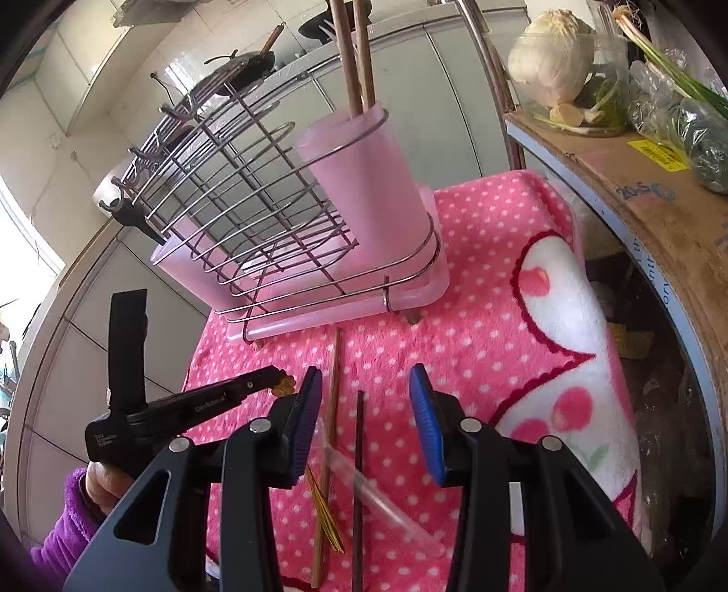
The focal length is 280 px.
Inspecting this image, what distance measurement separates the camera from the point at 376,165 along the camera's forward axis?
15.0 centimetres

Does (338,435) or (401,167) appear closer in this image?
(401,167)

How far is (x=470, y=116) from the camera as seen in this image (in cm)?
76.5

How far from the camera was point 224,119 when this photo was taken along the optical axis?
2.467ft

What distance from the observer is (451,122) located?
31.22 inches

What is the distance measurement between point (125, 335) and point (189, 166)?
1084 millimetres

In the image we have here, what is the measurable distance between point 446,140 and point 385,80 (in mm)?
304

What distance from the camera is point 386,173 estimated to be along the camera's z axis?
15.6cm

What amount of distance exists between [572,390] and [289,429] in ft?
0.568

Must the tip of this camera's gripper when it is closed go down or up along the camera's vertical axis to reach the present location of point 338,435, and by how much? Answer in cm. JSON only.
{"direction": "down", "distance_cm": 7.4}

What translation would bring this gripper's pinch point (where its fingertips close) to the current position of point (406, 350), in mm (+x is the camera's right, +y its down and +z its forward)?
(34, 6, 101)

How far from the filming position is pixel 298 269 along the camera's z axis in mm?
307

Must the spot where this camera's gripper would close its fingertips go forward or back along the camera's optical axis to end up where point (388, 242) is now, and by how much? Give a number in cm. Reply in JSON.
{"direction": "forward", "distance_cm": 6.6}

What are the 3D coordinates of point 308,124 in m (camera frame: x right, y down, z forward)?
(-0.191, -0.602, 0.811)

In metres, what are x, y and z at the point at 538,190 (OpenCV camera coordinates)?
(0.207, -0.131, 0.269)

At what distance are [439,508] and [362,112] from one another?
0.245 metres

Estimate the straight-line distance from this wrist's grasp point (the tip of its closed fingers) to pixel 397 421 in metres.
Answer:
0.089

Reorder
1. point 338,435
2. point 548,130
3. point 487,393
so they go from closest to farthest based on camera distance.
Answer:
point 487,393, point 338,435, point 548,130

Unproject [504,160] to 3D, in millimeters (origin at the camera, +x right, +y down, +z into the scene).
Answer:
(536, -534, 883)

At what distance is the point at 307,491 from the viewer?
0.188 metres

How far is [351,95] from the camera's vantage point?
0.393ft

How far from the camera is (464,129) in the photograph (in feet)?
2.649

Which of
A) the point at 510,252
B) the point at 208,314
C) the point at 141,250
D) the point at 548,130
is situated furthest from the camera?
the point at 208,314

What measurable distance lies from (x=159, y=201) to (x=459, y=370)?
1258mm

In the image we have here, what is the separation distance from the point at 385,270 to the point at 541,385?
14.7 cm

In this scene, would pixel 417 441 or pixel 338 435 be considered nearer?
pixel 417 441

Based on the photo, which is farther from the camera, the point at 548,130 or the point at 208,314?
the point at 208,314
